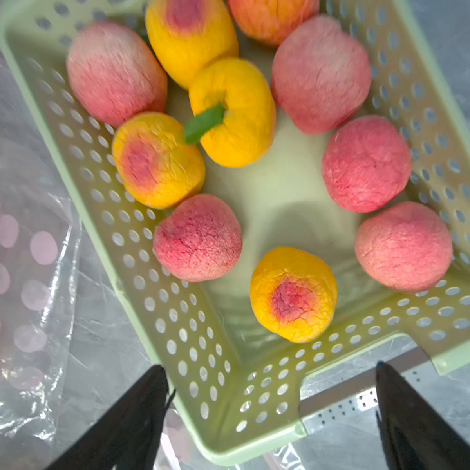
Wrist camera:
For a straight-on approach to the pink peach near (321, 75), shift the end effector 3.0 cm to the right and 9.4 cm up.
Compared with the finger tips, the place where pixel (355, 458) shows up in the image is lower.
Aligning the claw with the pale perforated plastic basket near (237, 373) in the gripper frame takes 2.9 cm to the left and 11.4 cm down.
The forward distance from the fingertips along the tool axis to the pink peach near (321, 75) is 12.4 cm.
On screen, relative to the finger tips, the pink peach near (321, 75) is higher.
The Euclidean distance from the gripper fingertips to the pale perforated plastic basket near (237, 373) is 14.6 cm.
